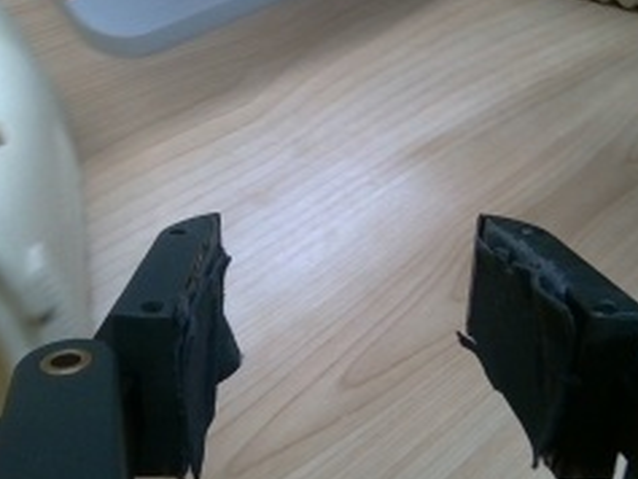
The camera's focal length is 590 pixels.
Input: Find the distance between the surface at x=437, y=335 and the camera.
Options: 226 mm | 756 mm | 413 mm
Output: 226 mm
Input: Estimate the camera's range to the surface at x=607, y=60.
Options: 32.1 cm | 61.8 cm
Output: 32.1 cm
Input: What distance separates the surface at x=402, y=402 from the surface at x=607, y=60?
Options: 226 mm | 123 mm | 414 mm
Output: 226 mm
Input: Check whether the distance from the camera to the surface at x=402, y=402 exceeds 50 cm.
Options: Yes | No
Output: No
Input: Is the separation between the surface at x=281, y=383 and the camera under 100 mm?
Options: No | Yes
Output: No
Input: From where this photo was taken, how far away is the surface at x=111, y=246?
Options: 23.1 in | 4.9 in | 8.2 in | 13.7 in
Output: 8.2 in
